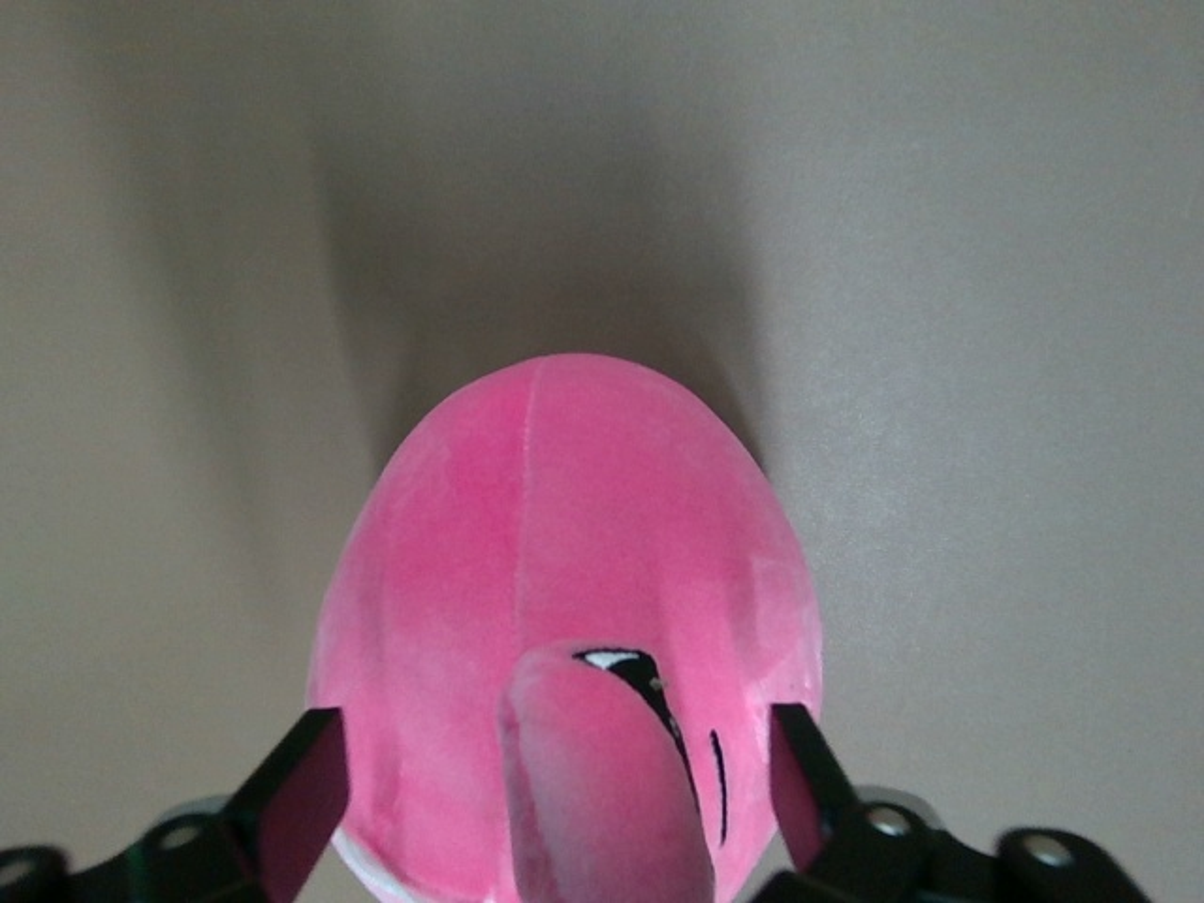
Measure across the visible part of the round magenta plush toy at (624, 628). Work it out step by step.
Actual size ~ 14.0 cm
Opposite edges: (318, 628), (819, 628)
Size in pixels = 819 - 318 = 501 px
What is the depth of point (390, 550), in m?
0.187
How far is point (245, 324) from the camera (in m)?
0.293
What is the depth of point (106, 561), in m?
0.328
